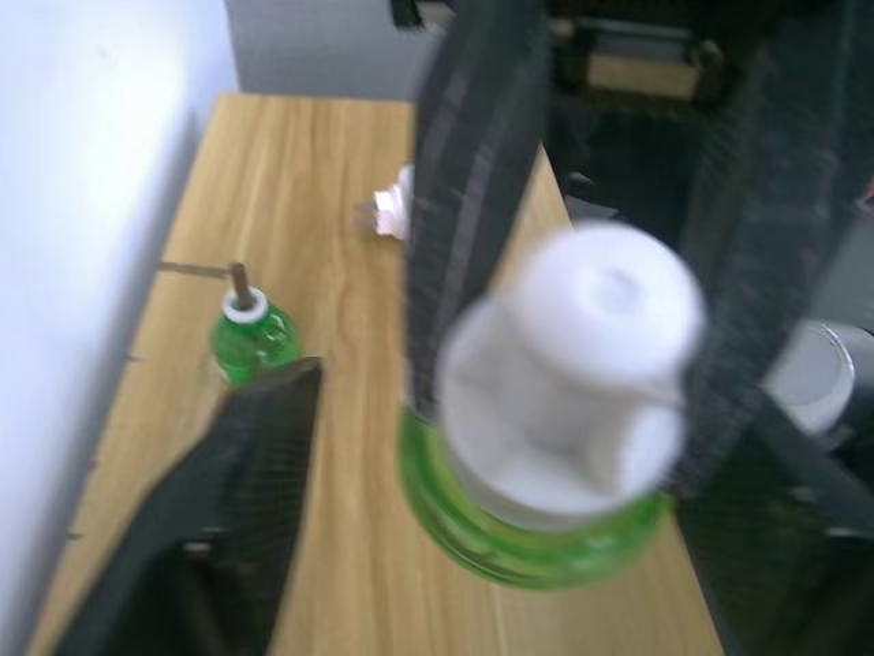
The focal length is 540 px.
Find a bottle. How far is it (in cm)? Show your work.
Location: (253, 334)
Edge pixels: (212, 335), (276, 307)
Size in pixels = √((276 - 212)² + (335 - 307)²) = 70 px
Physical size ≈ 3.6 cm
Depth = focal length · physical size / size in pixels = 540 · 3.6 / 70 = 27.8 cm
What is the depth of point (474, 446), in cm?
6.7
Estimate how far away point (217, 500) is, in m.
0.061
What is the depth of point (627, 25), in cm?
8.8
